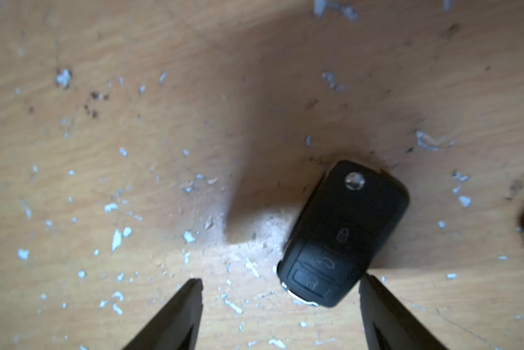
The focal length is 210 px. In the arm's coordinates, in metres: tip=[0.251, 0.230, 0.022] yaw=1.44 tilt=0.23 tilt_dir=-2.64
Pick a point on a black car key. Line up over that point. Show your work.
Black car key: at (343, 233)
Going straight down, the gripper lands at: (281, 265)
Error right in the image ~ 0.026 m
Error up in the image ~ 0.029 m
Image right, in the arm's axes = (cos(yaw), sin(yaw)) = (cos(1.44), sin(1.44)) = (0.130, 0.991)
Image up, in the arm's axes = (-sin(yaw), cos(yaw)) = (-0.991, 0.130)
Move = error right * image right + error up * image up = 0.026 * (0.130, 0.991) + 0.029 * (-0.991, 0.130) = (-0.025, 0.030) m
New position = tip + move = (0.251, 0.230) + (-0.025, 0.030) = (0.226, 0.260) m
Distance to move = sqrt((-0.025)**2 + 0.030**2) = 0.039 m
Lined up to begin with (within 0.02 m)? 0.039 >= 0.02, so no
